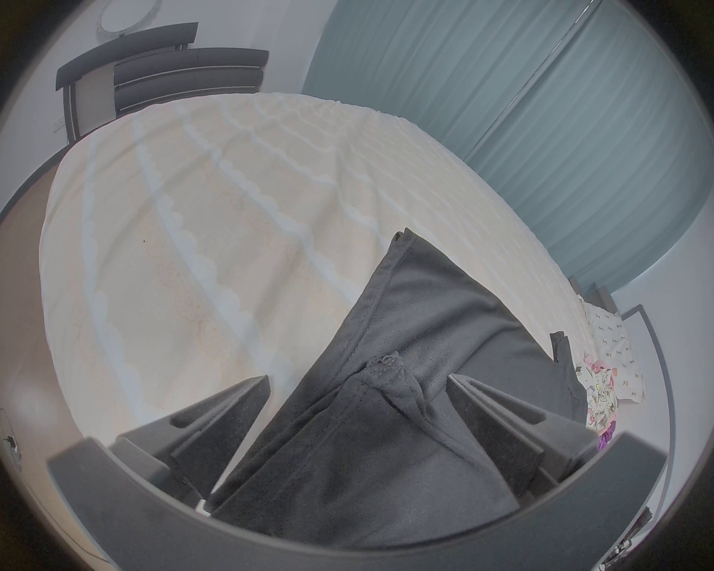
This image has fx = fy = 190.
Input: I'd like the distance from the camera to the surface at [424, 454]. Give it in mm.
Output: 101
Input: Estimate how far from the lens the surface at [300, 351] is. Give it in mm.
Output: 113
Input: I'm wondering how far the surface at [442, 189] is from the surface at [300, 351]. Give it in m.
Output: 0.440
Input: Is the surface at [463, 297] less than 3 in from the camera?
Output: No.
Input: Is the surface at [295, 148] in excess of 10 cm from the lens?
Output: Yes.
